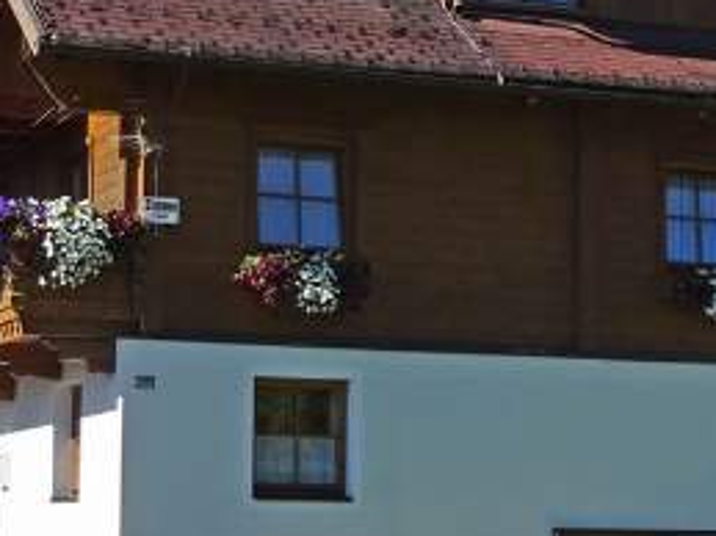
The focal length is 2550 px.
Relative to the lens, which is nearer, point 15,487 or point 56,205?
point 56,205

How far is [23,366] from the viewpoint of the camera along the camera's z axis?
2680cm

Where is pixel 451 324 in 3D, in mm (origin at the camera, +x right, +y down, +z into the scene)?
(952, 574, 25859)

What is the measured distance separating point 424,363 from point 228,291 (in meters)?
2.19

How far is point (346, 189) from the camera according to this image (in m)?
25.7

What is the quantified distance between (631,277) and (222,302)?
179 inches

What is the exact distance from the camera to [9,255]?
24.1m

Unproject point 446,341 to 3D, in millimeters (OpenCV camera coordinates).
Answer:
(894, 740, 25803)

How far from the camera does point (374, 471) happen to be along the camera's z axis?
25455 millimetres

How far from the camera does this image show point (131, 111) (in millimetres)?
24730

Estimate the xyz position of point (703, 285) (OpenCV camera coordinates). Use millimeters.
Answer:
(3618, 190, 26634)

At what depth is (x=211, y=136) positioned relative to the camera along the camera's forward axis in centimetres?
2504

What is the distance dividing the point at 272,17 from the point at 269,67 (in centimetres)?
92

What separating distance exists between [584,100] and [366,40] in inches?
99.6

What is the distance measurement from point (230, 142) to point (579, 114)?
387 cm

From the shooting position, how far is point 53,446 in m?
27.1

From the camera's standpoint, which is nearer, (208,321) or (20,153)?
(208,321)

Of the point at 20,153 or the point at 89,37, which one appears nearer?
the point at 89,37

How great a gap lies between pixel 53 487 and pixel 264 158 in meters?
4.33

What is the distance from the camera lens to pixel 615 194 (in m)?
26.7

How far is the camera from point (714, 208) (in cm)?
2737
